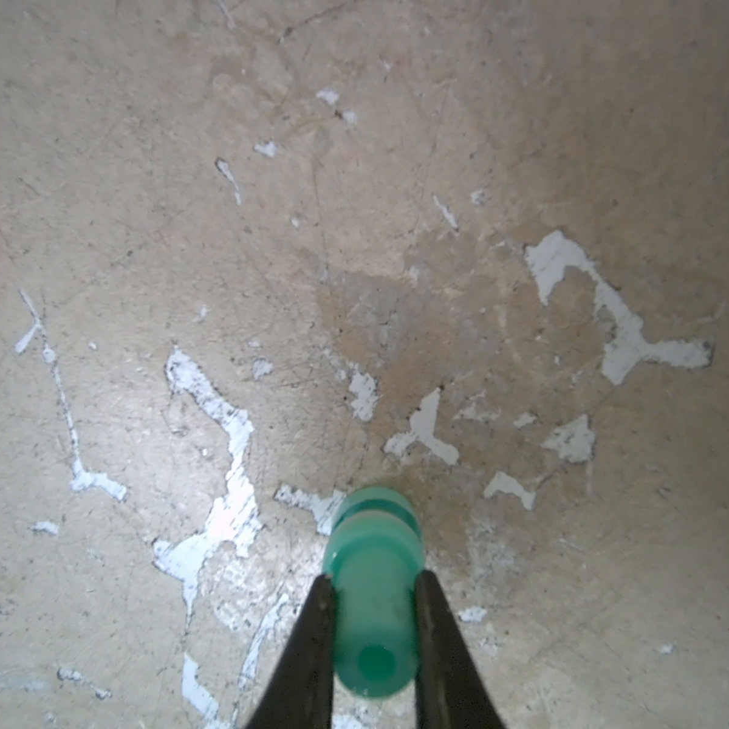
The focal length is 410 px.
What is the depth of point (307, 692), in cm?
6.3
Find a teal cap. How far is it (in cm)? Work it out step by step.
Pixel: (373, 557)
Edge pixels: (373, 486), (373, 697)
Span in the image = 697 - 486 = 211 px
True span ~ 4.9 cm
Distance from the camera = focal length * true span / span in the image = 410 * 4.9 / 211 = 9.5 cm
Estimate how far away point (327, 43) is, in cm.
10.4
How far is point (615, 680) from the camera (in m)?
0.133
